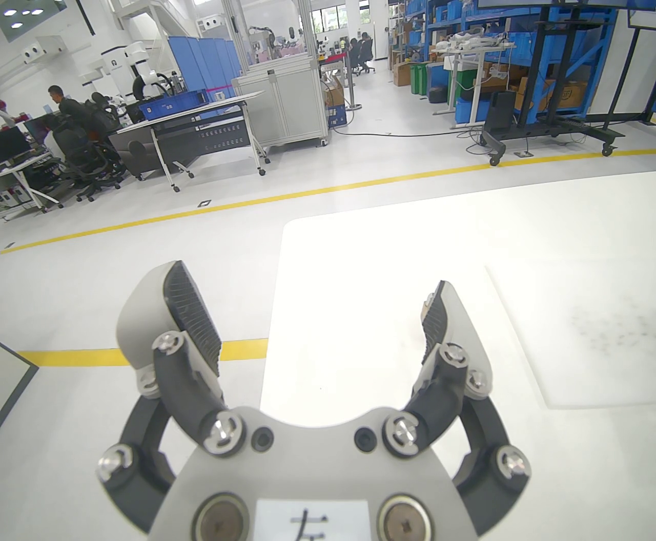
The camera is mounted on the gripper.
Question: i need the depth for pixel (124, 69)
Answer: Depth: 273.2 centimetres.

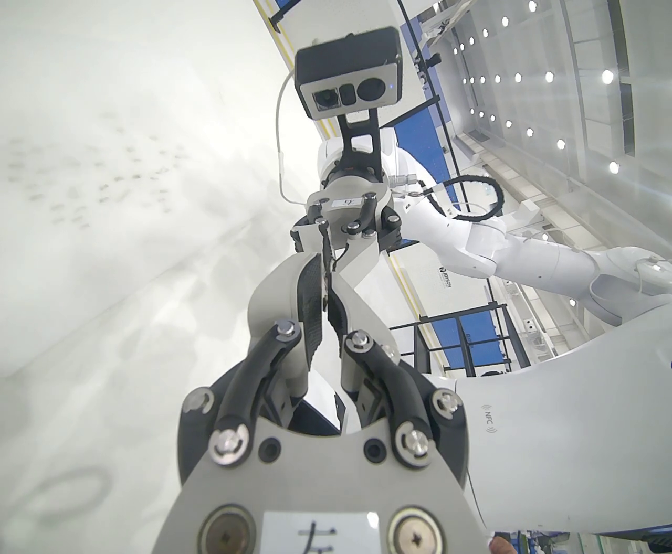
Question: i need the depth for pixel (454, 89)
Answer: Depth: 540.2 centimetres.

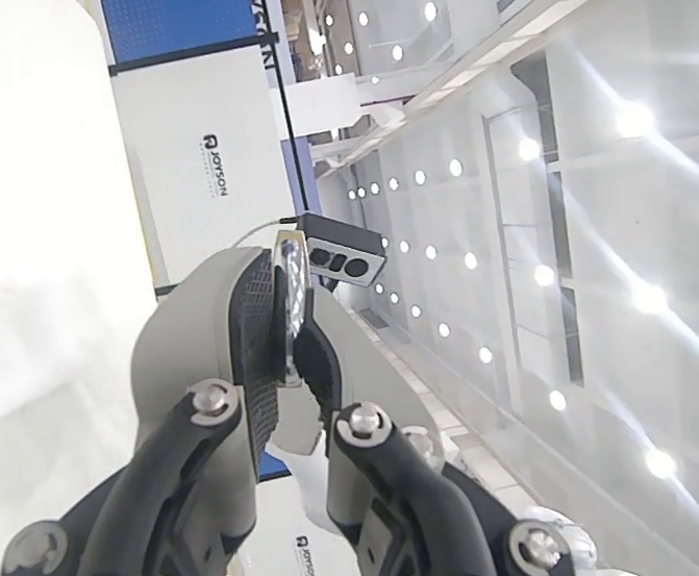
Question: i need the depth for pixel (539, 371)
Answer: Depth: 574.5 centimetres.

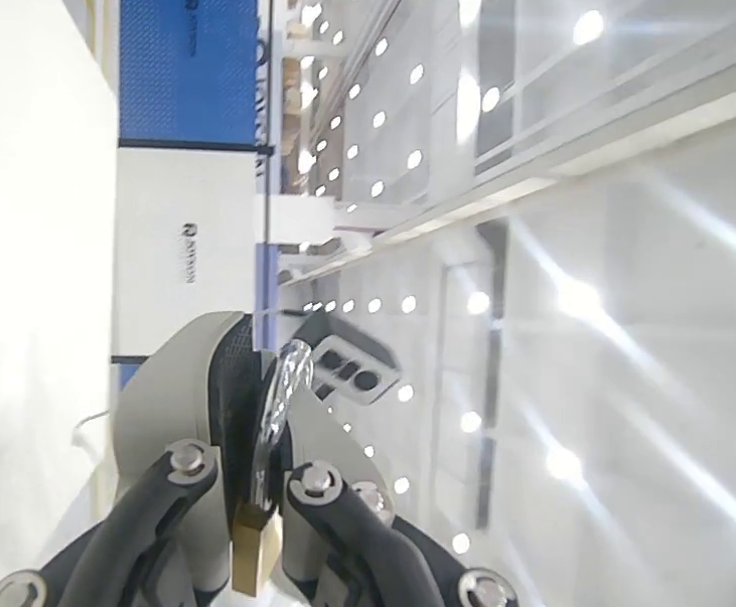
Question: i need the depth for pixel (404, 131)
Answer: Depth: 601.4 centimetres.

